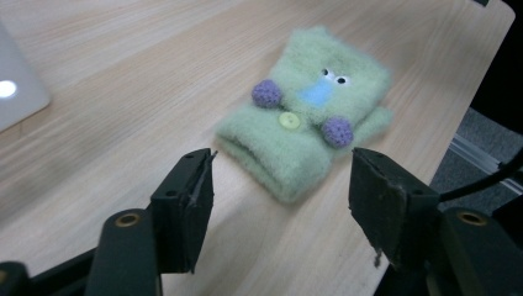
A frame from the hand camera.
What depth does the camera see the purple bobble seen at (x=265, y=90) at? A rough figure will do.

14 centimetres.

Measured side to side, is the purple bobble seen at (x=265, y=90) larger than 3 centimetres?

No.

